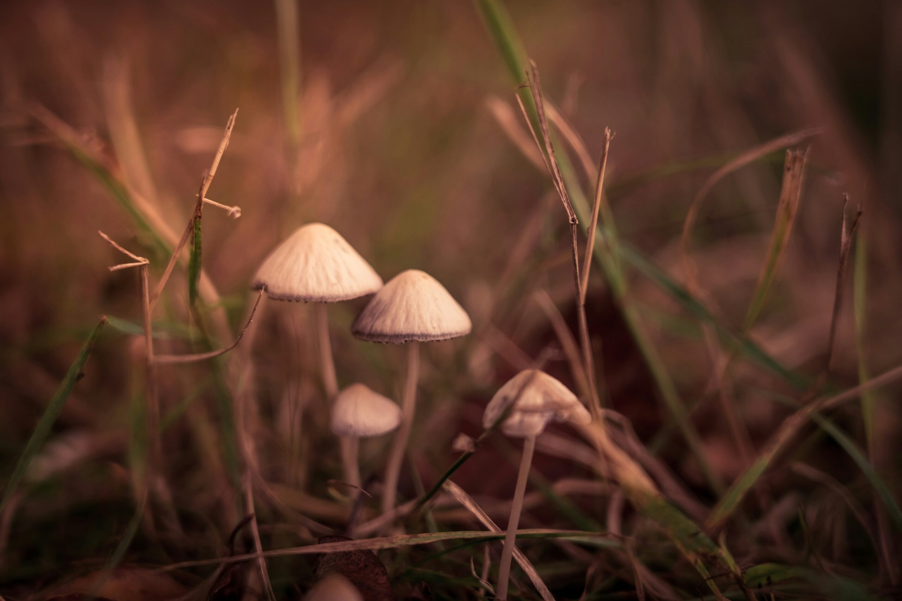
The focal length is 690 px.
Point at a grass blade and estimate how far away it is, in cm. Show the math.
Location: (395, 542)
Edge pixels: (164, 568), (608, 535)
Size in the image = √((608 − 164)² + (568 − 535)²) = 445 px
Physical size ≈ 6.5 cm
Distance = focal length × physical size / size in the image = 690 × 6.5 / 445 = 10.1 cm
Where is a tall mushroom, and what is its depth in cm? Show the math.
Location: (319, 284)
Edge pixels: (307, 225), (348, 476)
Size in the image = √((348 − 307)² + (476 − 225)²) = 254 px
Physical size ≈ 3.9 cm
Distance = focal length × physical size / size in the image = 690 × 3.9 / 254 = 10.6 cm
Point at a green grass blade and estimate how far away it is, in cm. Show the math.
Location: (862, 328)
Edge pixels: (859, 227), (869, 447)
Size in the image = √((869 − 859)² + (447 − 227)²) = 220 px
Physical size ≈ 4.0 cm
Distance = focal length × physical size / size in the image = 690 × 4.0 / 220 = 12.5 cm
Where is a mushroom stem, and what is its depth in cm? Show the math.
Location: (333, 389)
Edge pixels: (315, 302), (354, 484)
Size in the image = √((354 − 315)² + (484 − 302)²) = 186 px
Physical size ≈ 3.3 cm
Distance = focal length × physical size / size in the image = 690 × 3.3 / 186 = 12.2 cm
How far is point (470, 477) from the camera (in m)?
0.142
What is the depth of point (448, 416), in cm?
16.0
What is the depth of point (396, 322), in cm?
10.0
